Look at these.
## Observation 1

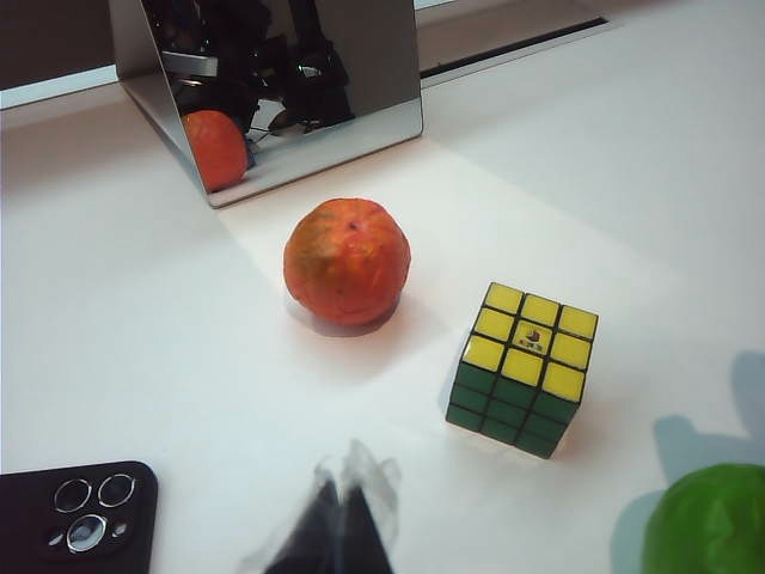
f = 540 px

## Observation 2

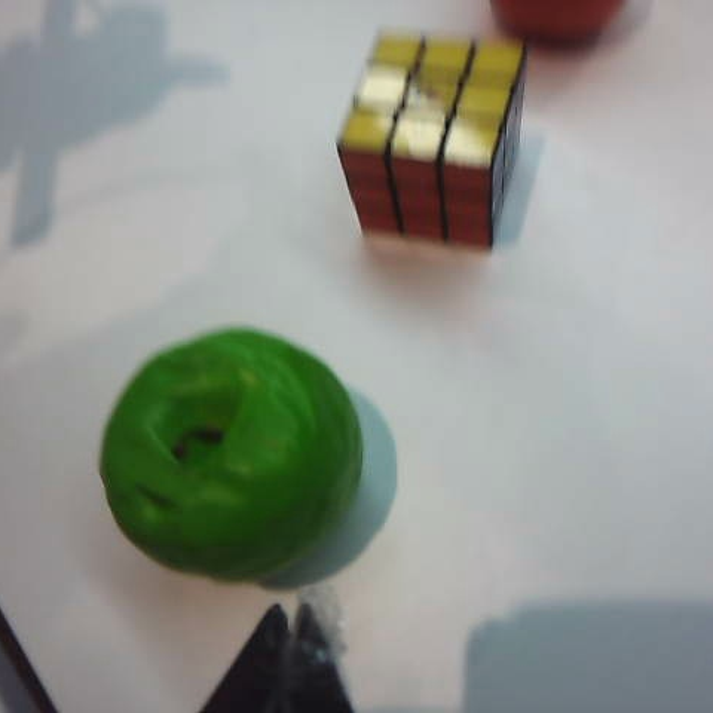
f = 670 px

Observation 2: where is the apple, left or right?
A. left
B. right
A.

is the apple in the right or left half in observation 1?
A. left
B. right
B.

